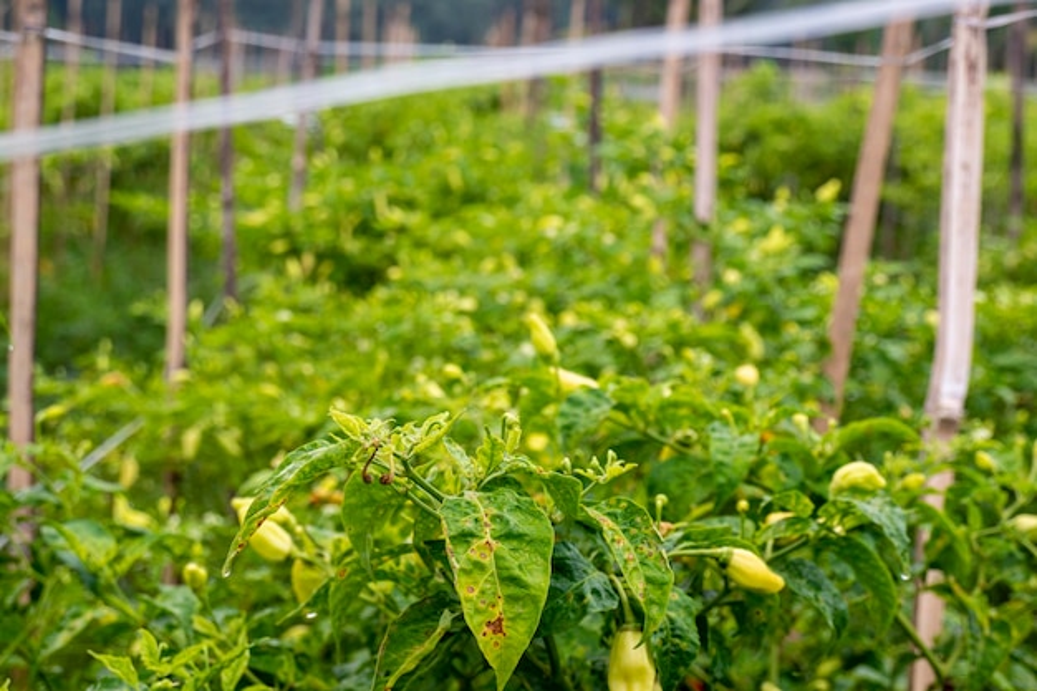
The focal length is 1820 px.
| the plant stem at pixel 921,647 breadth | 0.7 centimeters |
| Euclidean the green leaf at pixel 636,555–the plant stem at pixel 921,647 | 37.7 centimeters |
| the green leaf at pixel 636,555 camera distance | 97.5 centimeters |
